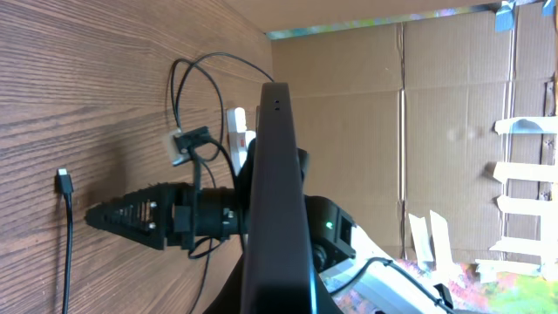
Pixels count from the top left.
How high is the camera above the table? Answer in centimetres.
Approximately 31.0 centimeters.

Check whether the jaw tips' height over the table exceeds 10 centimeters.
Yes.

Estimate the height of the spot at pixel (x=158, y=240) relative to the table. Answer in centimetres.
Approximately 10.8 centimeters.

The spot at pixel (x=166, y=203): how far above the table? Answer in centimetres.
Approximately 11.6 centimeters.

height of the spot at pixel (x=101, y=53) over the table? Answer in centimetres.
Approximately 0.0 centimeters.

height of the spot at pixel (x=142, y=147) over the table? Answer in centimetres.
Approximately 0.0 centimeters.

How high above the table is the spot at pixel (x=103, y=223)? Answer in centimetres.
Approximately 5.7 centimeters.

